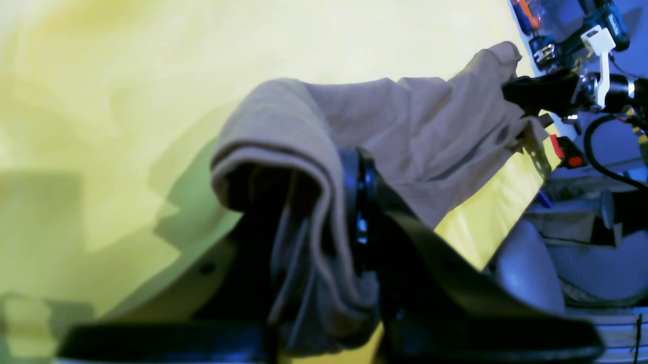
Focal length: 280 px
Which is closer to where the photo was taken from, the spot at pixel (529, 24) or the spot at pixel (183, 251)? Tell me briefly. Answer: That would be the spot at pixel (183, 251).
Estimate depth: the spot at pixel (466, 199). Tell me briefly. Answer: Somewhere near 27.2 cm.
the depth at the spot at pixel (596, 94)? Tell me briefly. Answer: Somewhere near 39.8 cm.
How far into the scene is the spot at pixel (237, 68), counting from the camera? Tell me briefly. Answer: Roughly 16.7 cm.
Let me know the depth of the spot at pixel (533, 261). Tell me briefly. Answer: Maybe 108.6 cm.
